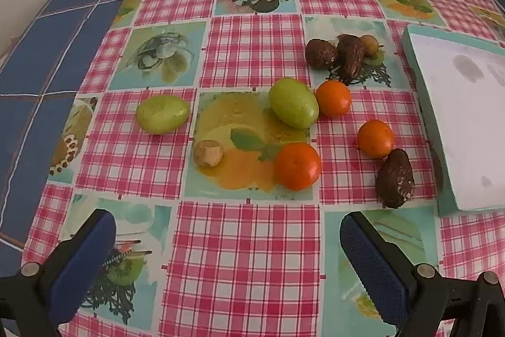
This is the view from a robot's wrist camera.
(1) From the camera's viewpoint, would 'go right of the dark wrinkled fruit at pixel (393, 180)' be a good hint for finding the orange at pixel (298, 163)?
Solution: no
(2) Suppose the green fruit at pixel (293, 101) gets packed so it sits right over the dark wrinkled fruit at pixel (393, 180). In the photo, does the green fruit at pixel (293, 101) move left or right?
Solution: right
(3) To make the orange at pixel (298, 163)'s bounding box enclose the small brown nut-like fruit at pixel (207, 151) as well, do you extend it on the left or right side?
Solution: left
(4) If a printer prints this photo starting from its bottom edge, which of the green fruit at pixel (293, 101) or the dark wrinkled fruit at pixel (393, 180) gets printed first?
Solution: the dark wrinkled fruit
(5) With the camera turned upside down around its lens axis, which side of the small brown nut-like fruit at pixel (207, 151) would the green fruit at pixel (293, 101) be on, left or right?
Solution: left
